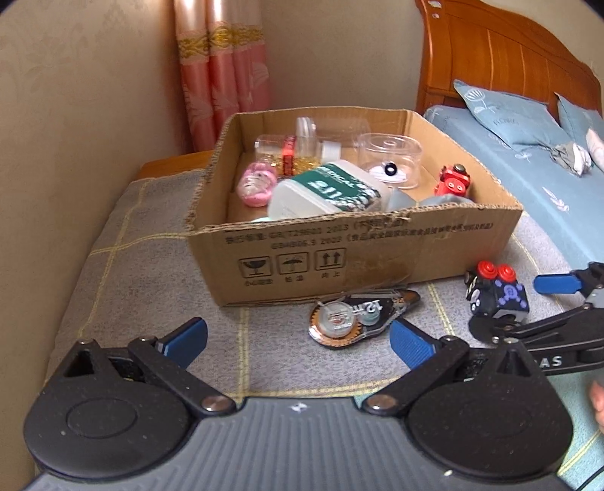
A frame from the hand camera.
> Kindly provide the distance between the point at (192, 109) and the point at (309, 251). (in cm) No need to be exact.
I'd say 55 centimeters.
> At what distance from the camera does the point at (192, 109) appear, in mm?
Somewhere near 548 millimeters.
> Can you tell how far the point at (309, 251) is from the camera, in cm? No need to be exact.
I'd say 17 centimeters.
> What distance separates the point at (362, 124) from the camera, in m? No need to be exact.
I'd estimate 0.34 meters.
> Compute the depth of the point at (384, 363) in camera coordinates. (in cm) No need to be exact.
Approximately 18 centimeters.
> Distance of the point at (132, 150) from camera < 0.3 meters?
No.
